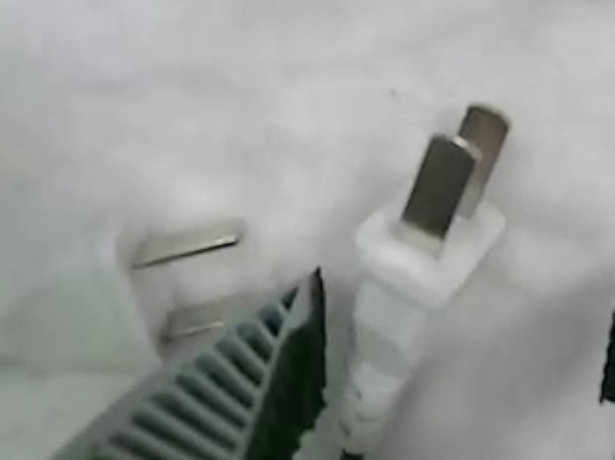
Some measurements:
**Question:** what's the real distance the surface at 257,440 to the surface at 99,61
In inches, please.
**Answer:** 2.1 inches

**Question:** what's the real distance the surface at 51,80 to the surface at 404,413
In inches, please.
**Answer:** 3.0 inches

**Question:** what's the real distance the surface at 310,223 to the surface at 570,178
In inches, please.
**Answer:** 1.5 inches

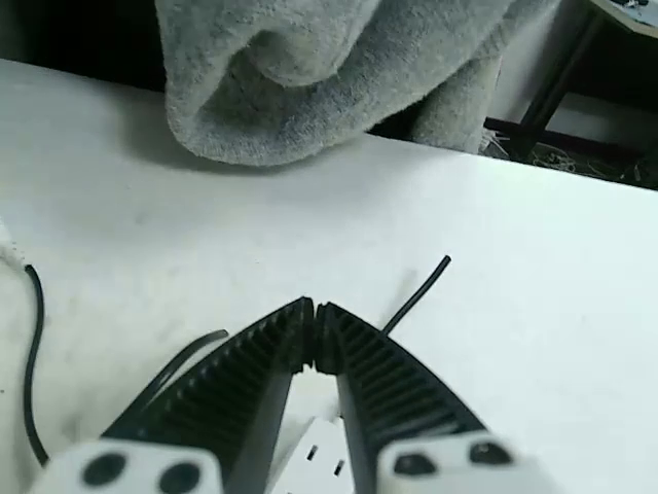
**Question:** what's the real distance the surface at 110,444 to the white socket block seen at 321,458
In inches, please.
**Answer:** 5.0 inches

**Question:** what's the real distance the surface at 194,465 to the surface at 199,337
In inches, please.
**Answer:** 6.6 inches

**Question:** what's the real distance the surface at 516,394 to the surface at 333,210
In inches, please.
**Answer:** 6.2 inches

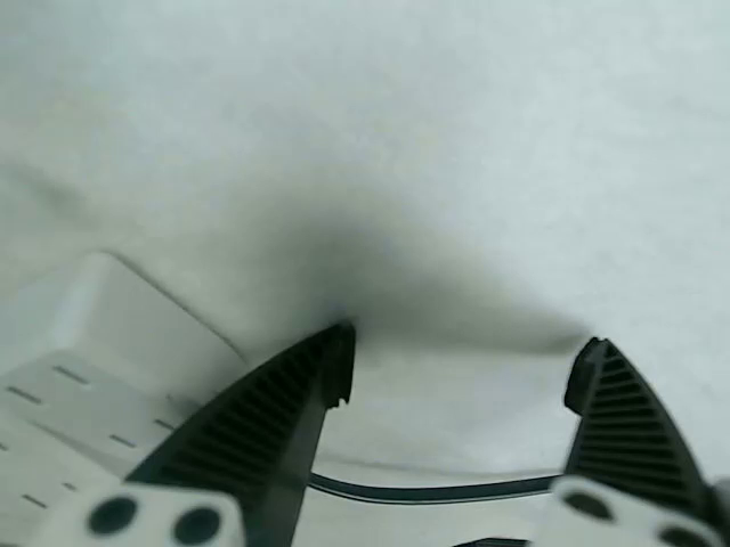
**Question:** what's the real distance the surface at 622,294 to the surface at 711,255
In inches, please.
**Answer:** 0.8 inches

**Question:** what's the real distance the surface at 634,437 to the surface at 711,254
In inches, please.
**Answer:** 2.0 inches

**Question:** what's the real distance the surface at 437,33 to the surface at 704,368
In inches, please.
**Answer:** 5.0 inches

